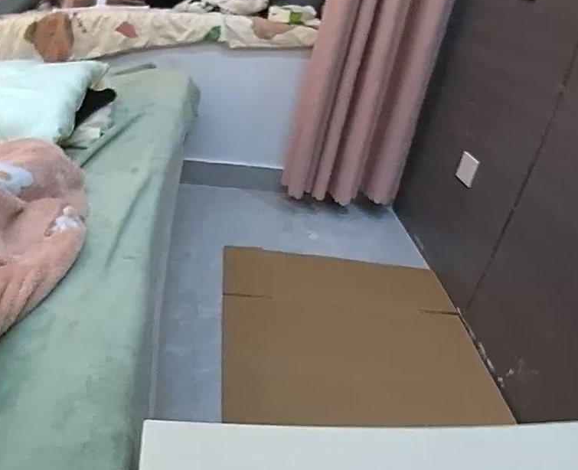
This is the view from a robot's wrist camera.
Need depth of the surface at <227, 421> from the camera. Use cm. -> 83.6 centimetres
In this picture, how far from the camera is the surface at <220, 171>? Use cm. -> 174.2 centimetres
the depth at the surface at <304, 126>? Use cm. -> 154.0 centimetres
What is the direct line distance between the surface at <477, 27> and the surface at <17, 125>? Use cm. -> 133.0 centimetres
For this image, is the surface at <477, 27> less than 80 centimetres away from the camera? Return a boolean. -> False
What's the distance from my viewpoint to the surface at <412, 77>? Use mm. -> 1517 millimetres
